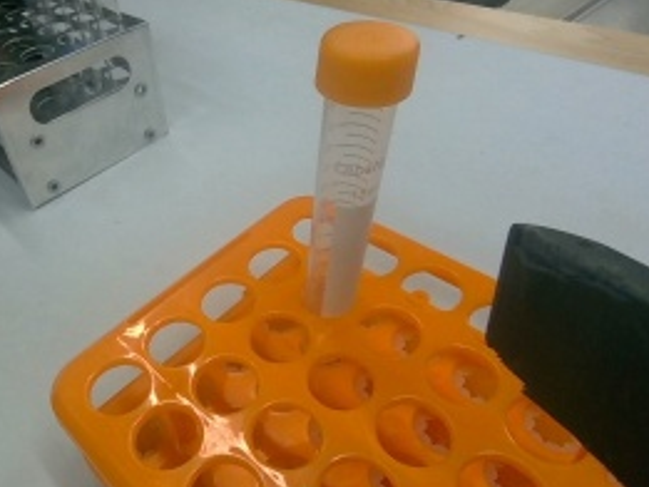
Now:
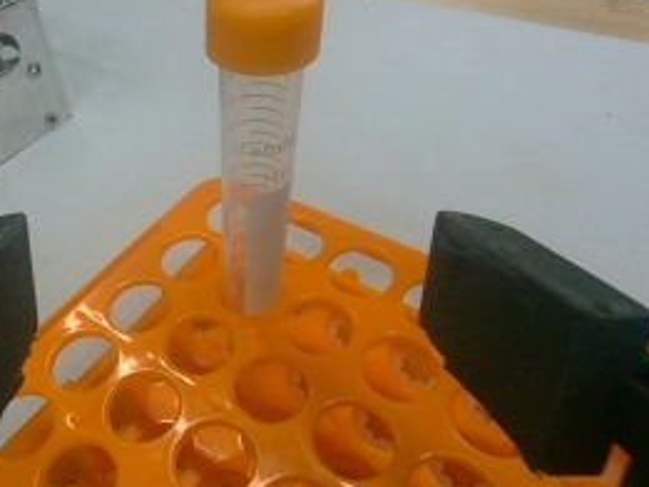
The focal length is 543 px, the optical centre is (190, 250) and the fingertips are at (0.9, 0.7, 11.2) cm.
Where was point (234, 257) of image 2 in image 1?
[316, 265]
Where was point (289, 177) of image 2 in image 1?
[374, 197]
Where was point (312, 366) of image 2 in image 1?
[379, 366]
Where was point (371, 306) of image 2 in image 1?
[438, 320]
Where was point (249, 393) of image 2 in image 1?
[319, 388]
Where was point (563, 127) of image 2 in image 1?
out of view
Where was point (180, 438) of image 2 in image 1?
[255, 414]
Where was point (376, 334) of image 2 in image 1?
[442, 344]
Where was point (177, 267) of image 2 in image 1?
[263, 270]
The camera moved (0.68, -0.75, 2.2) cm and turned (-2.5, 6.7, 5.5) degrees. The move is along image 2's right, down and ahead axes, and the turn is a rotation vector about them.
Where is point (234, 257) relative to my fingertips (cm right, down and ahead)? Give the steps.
Match in image 1: (316, 265)
Lens distortion: small
Without the rotation = (316, 265) rotated by (2.5, -6.7, -5.5) degrees = (250, 232)
Parallax in y = 232 - 257 = -25 px
Pixels from centre = 232 - 250 = -18 px
Depth = (focal length * move down - pixels from centre * move ahead) / parallax = (543 * (-0.75) - (-18) * 2.2) / (-25) = (-407.25 - (-39.6)) / (-25) = -367.65 / (-25) = 14.7 cm
Right of the camera = (x - centre x) * depth / focal length = (234 - 190) * 14.7 / 543 = 1.2 cm
Down from the camera = (y - centre y) * depth / focal length = (257 - 250) * 14.7 / 543 = 0.2 cm
Offset = (right, down, depth) - fingertips = (1.2, 0.2, 14.7) - (0.9, 0.7, 11.2) = (0.3, -0.5, 3.5) cm
Between the fingers? no
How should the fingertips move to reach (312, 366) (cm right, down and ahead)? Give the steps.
Match in image 1: (379, 366)
Lens distortion: small
Without the rotation = (379, 366) rotated by (2.5, -6.7, -5.5) degrees = (318, 323)
Parallax in y = 323 - 366 = -43 px
Pixels from centre = 323 - 250 = 73 px
Depth = (focal length * move down - pixels from centre * move ahead) / parallax = (543 * (-0.75) - 73 * 2.2) / (-43) = (-407.25 - 160.6) / (-43) = -567.85 / (-43) = 13.2 cm
Right of the camera = (x - centre x) * depth / focal length = (312 - 190) * 13.2 / 543 = 3.0 cm
Down from the camera = (y - centre y) * depth / focal length = (366 - 250) * 13.2 / 543 = 2.8 cm
Offset = (right, down, depth) - fingertips = (3.0, 2.8, 13.2) - (0.9, 0.7, 11.2) = (2.1, 2.1, 2.0) cm
Between the fingers? no
